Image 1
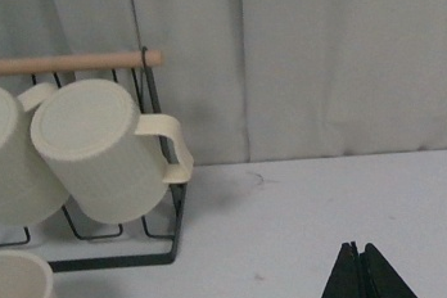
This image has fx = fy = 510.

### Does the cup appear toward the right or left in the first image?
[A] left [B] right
[A] left

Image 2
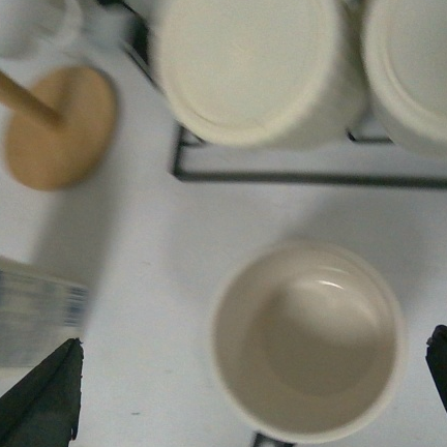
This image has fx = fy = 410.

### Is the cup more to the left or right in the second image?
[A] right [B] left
[A] right

